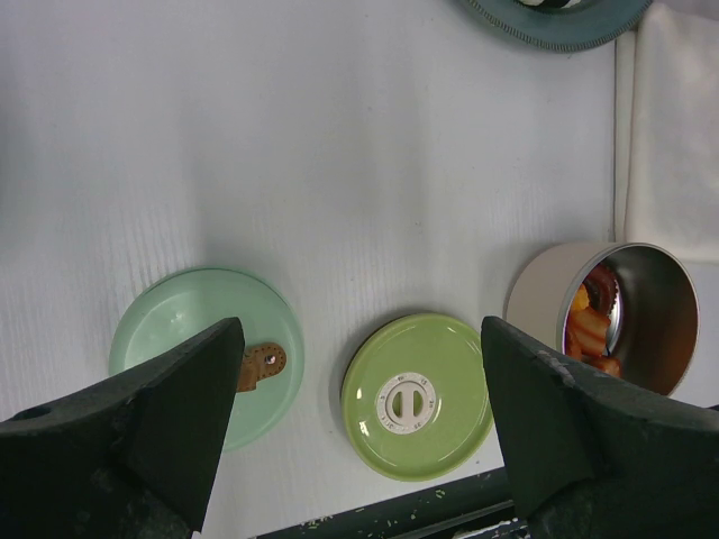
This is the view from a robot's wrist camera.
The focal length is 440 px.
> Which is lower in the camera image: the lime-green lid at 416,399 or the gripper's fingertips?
The lime-green lid at 416,399
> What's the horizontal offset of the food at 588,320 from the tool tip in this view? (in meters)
Right: 0.161 metres
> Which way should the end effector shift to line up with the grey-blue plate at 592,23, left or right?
Right
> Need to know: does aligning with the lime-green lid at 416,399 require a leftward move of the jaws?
No
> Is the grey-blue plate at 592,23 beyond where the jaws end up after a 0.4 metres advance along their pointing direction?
No
